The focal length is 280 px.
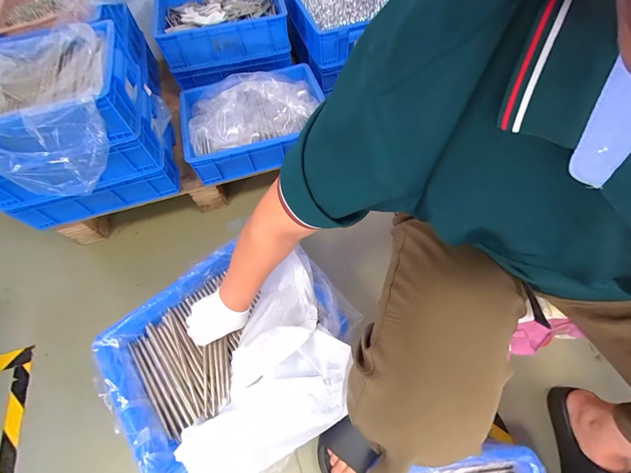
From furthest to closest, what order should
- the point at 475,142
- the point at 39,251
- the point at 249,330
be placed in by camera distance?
the point at 39,251, the point at 249,330, the point at 475,142

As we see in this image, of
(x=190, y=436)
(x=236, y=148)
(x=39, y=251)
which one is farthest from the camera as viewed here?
(x=39, y=251)

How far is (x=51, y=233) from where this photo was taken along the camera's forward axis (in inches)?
32.23

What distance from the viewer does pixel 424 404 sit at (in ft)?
0.769

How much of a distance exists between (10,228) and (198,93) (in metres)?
0.662

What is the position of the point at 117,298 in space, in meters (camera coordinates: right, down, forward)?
(-0.570, 0.180, 0.815)

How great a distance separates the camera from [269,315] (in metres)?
0.518

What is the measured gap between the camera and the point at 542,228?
0.720 feet

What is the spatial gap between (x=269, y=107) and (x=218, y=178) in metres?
0.255

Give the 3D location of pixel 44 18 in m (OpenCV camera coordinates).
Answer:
(-0.595, -0.479, 0.621)

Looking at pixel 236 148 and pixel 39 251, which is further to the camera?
pixel 39 251

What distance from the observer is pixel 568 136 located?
15.0 cm

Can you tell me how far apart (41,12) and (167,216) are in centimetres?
53.1

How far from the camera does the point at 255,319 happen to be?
21.49 inches

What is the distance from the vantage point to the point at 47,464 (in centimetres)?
63.6

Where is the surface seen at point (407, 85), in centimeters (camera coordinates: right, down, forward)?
(5.6, -9.3, 17.4)

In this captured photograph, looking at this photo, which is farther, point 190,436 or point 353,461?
point 353,461

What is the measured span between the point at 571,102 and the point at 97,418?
1.044 meters

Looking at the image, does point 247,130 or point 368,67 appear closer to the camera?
point 368,67

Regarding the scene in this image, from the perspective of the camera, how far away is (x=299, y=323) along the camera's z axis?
0.516m

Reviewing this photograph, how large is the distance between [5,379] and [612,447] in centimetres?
127.7

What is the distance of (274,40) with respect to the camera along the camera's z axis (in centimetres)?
89.6

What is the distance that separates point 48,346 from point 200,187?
0.572m
